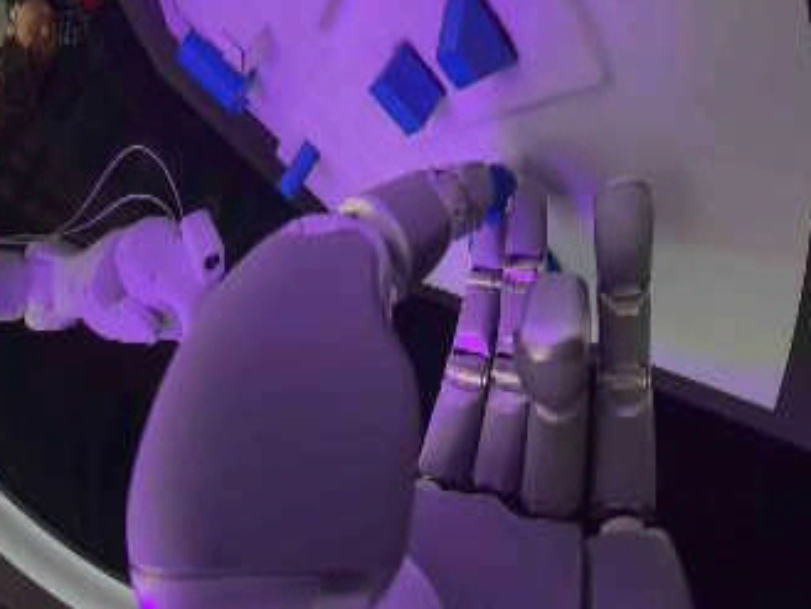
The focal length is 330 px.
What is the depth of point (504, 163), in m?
0.133
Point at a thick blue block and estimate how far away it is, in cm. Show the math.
Location: (474, 45)
Edges: (446, 7), (489, 73)
Size in pixels = √((489 − 446)² + (73 − 7)²) = 79 px
Actual size ≈ 1.9 cm
Distance = focal length × actual size ÷ size in pixels = 330 × 1.9 ÷ 79 = 7.9 cm
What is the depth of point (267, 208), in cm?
66.9
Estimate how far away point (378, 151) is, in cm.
19.4
